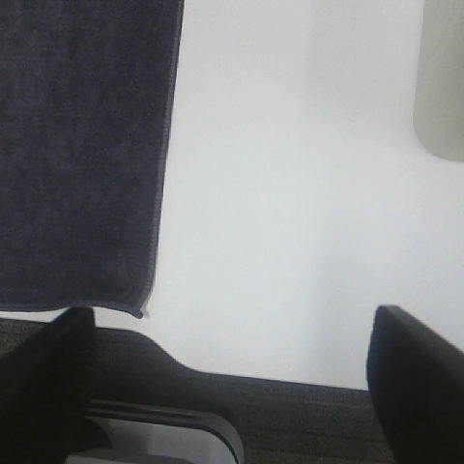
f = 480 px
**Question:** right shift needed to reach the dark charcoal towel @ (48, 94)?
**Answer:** no

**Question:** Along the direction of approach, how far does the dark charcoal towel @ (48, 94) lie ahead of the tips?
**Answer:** Something like 0.334 m.

